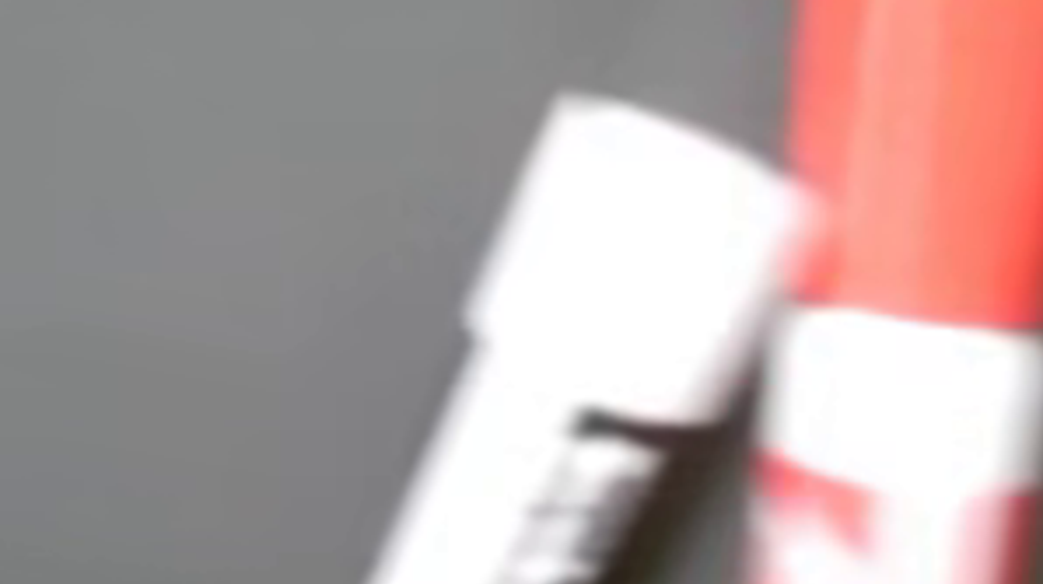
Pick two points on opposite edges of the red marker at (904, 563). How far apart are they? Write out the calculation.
Real size ≈ 2.1 cm
Endpoints: (753, 536), (1011, 582)
Apparent size = √((1011 - 753)² + (582 - 536)²) = 262 px
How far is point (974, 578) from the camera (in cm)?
9.6
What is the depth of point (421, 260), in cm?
12.2
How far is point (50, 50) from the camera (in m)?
0.129
